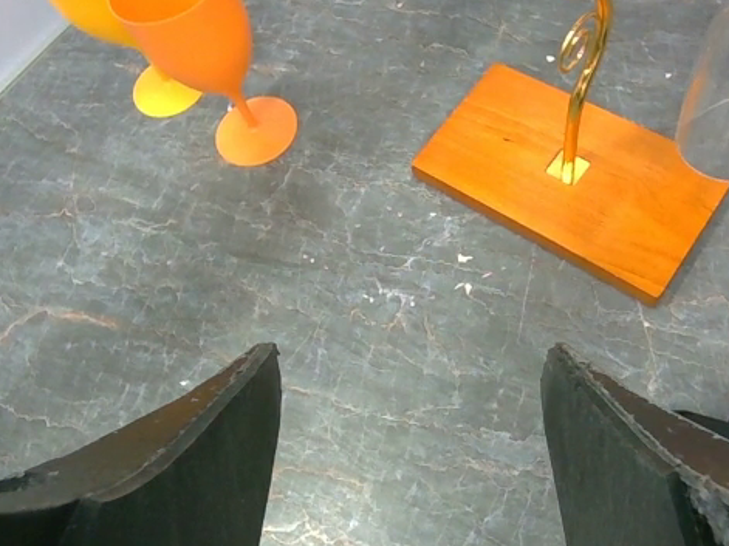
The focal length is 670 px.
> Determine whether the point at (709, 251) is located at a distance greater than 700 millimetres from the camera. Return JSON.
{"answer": false}
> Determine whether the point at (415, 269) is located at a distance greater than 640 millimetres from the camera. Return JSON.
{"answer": false}
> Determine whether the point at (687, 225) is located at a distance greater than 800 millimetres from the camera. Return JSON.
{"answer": false}
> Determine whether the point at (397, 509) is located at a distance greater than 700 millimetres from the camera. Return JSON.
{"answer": false}
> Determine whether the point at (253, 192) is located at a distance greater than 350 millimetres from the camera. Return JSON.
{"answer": true}
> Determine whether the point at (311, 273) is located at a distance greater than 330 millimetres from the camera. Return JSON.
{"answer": true}
